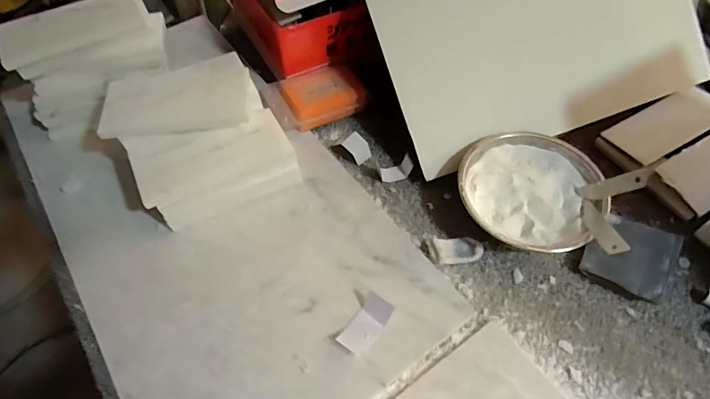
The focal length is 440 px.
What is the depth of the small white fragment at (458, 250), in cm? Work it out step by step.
Endpoints: (427, 249), (484, 250)
Actual size ~ 5.9 cm
Size in pixels = sqrt((484 - 427)**2 + (250 - 249)**2) = 57 px
Depth = focal length * actual size / size in pixels = 440 * 5.9 / 57 = 45.5 cm
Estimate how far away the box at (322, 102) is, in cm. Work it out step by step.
Endpoints: (288, 108), (361, 82)
Actual size ~ 9.8 cm
Size in pixels = sqrt((361 - 288)**2 + (108 - 82)**2) = 77 px
Depth = focal length * actual size / size in pixels = 440 * 9.8 / 77 = 56.0 cm
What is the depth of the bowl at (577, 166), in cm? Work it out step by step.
Endpoints: (460, 198), (611, 198)
Actual size ~ 16.2 cm
Size in pixels = 611 - 460 = 151 px
Depth = focal length * actual size / size in pixels = 440 * 16.2 / 151 = 47.2 cm
